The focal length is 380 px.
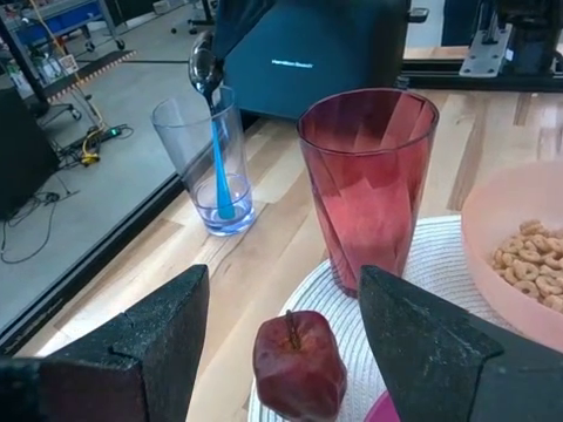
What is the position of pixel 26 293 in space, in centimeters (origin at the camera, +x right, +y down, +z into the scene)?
(-113.7, 36.9, 158.8)

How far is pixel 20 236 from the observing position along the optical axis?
193.7 cm

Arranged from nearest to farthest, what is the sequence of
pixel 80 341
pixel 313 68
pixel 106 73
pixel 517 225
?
pixel 80 341
pixel 517 225
pixel 313 68
pixel 106 73

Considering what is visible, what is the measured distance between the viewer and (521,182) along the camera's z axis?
0.340 meters

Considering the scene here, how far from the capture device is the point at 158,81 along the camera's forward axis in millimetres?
3392

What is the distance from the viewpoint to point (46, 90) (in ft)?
10.417

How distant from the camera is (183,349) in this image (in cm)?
7.9

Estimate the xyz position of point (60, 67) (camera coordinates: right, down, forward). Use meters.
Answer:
(-2.068, -1.344, 3.376)

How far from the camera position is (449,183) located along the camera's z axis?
0.439 metres

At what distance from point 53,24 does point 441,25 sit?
3.905 metres

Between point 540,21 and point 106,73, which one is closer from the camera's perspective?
point 540,21

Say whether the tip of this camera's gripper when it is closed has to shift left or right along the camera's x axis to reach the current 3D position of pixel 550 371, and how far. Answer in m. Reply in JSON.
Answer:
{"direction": "right", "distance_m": 0.033}

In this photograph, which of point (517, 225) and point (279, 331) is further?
point (517, 225)

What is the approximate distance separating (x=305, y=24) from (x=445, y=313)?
0.450 m

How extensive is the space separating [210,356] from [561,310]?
25.8cm

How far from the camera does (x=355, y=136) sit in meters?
0.305

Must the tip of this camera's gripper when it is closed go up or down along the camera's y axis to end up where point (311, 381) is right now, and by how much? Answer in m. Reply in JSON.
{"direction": "down", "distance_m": 0.077}

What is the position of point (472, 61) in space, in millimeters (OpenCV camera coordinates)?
(291, -230, 609)

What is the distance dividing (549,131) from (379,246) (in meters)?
0.343

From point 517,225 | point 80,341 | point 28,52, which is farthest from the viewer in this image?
point 28,52

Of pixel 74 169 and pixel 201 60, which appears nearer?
pixel 201 60

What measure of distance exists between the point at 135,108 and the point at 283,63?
2858mm

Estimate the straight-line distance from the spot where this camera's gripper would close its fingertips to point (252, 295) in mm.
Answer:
256

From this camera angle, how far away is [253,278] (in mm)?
374

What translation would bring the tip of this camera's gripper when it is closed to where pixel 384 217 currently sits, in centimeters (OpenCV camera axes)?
(6.8, -1.6, 15.3)

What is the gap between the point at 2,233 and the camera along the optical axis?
197.2 centimetres

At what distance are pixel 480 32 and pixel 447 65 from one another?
0.104 meters
